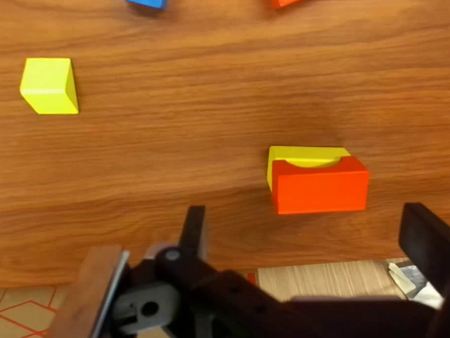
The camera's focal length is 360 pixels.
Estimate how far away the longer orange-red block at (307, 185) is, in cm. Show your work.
Real size ≈ 6.7 cm
Edge pixels: (272, 187), (367, 182)
Apparent size = √((367 − 272)² + (187 − 182)²) = 95 px
Distance from the camera = focal length × real size ÷ apparent size = 360 × 6.7 ÷ 95 = 25.4 cm
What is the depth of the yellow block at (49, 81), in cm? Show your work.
Real size ≈ 3.9 cm
Edge pixels: (49, 58), (49, 113)
Apparent size = 113 − 58 = 55 px
Distance from the camera = focal length × real size ÷ apparent size = 360 × 3.9 ÷ 55 = 25.5 cm
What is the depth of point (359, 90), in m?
0.281
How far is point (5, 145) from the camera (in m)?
0.276
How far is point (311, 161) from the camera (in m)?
0.274
